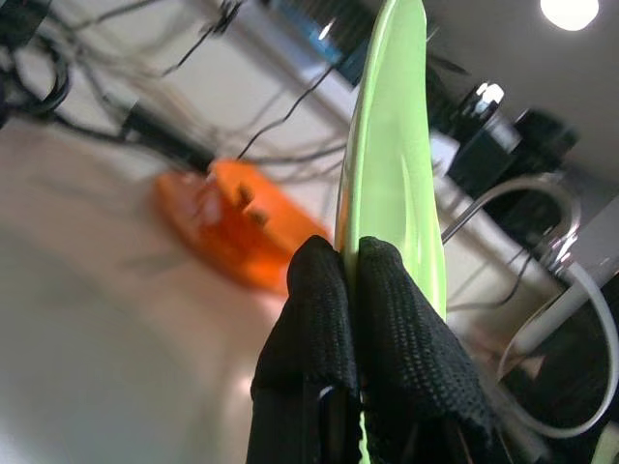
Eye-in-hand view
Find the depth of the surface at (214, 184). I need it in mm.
414 mm

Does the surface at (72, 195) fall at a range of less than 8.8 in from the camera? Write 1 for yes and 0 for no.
0

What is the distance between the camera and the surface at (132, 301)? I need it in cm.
26.6 cm

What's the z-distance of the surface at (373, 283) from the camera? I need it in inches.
2.9 in

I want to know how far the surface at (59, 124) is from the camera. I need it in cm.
39.2 cm

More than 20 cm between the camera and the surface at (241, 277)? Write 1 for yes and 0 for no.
1

